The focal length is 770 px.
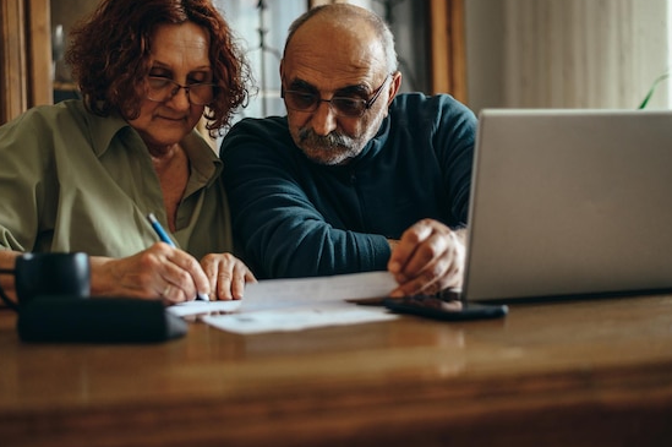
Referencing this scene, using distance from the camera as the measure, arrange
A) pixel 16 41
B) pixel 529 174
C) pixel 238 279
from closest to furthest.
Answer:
pixel 529 174
pixel 238 279
pixel 16 41

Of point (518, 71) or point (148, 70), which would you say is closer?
point (148, 70)

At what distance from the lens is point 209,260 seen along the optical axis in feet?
4.42

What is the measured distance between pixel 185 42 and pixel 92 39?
21 cm

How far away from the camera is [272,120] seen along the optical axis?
1.89m

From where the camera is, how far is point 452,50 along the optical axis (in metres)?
3.41

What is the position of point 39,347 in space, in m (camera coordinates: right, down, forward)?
(-0.30, 0.12, 0.77)

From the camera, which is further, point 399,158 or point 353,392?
point 399,158

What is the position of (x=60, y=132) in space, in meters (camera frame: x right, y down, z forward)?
(-0.56, -0.18, 1.56)

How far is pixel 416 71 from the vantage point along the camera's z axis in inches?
133

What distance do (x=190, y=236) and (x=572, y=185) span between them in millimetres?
892

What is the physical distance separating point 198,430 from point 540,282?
0.68 metres

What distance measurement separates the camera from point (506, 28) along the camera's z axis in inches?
141

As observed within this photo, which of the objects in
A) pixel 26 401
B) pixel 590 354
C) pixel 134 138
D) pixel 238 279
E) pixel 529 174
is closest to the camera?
pixel 26 401

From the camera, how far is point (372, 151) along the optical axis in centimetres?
180

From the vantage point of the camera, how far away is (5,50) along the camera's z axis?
8.15ft

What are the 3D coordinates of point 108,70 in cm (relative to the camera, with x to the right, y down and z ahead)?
(-48, -32, 162)

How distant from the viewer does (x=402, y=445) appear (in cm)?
57

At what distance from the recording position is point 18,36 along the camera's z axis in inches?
99.0

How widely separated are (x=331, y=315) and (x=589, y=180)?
399mm

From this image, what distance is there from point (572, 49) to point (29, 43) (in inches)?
83.6

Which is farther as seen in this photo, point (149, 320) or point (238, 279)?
point (238, 279)

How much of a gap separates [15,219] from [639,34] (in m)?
2.42
